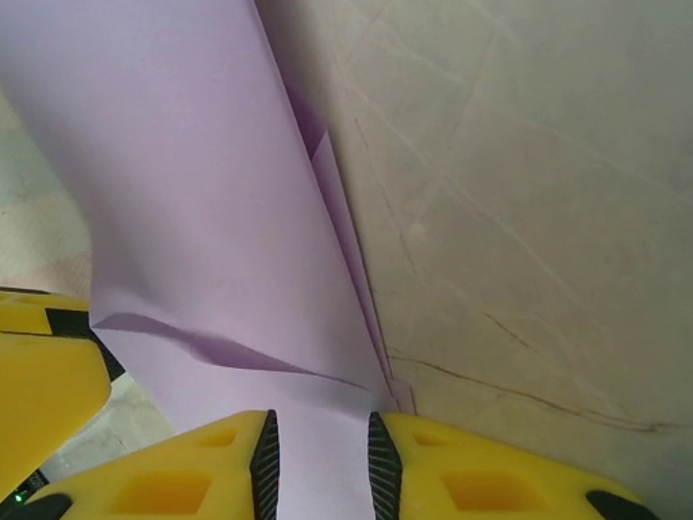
**Which of the paper at <164, 154> and the spot at <588, 150> is at the greater distance from the camera? Return JSON.**
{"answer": "paper at <164, 154>"}

**Estimate how far from the lens the spot at <449, 470> is. In mm, please. Return JSON.**
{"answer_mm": 72}

**Depth to the spot at <169, 435>, please. In mm, please. Return JSON.**
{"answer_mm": 169}

**Out of the spot at <357, 436> and the spot at <141, 211>, which one is the farther away? Return JSON.**
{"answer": "spot at <141, 211>"}

**How long would a straight line from the paper at <164, 154> to the spot at <357, 436> be in mm? Return JSON.**
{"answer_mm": 68}

**I want to know how far the spot at <141, 211> is from the spot at <285, 307>. In mm, please. Return JSON.**
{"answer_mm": 49}

